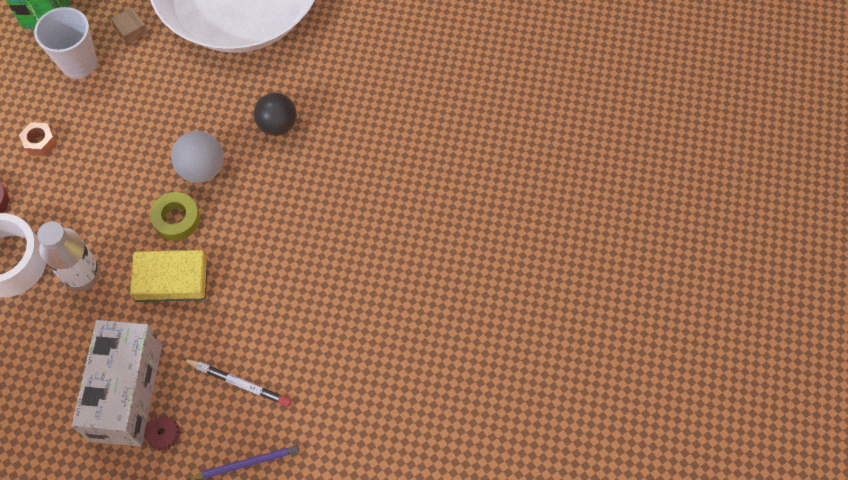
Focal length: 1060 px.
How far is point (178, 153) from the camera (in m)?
1.34
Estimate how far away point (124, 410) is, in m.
1.19
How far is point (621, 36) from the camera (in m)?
1.49
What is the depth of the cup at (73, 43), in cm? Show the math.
Physical size ≈ 9.1 cm
Opposite edges: (47, 13), (94, 67)
Size in pixels = √((94 − 47)² + (67 − 13)²) = 72 px
Depth = focal length × physical size / size in pixels = 1060 × 9.1 / 72 = 134.0 cm
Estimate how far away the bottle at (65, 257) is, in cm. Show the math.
Physical size ≈ 4.7 cm
Opposite edges: (51, 268), (84, 243)
Size in pixels = √((84 − 51)² + (268 − 243)²) = 41 px
Depth = focal length × physical size / size in pixels = 1060 × 4.7 / 41 = 121.5 cm
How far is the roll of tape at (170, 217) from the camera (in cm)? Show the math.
Physical size ≈ 5.8 cm
Opposite edges: (154, 226), (195, 206)
Size in pixels = √((195 − 154)² + (226 − 206)²) = 46 px
Depth = focal length × physical size / size in pixels = 1060 × 5.8 / 46 = 133.7 cm
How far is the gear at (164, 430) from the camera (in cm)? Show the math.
Physical size ≈ 3.9 cm
Opposite edges: (150, 445), (174, 420)
Size in pixels = √((174 − 150)² + (445 − 420)²) = 35 px
Depth = focal length × physical size / size in pixels = 1060 × 3.9 / 35 = 118.1 cm
